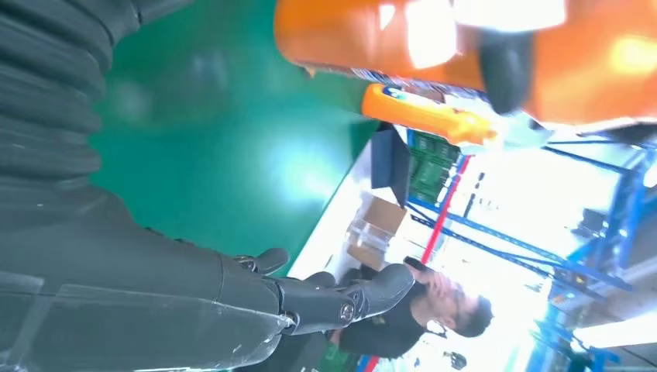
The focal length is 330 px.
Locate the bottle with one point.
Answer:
(465,46)

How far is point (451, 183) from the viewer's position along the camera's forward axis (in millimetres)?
2704

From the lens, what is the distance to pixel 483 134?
60.9 centimetres
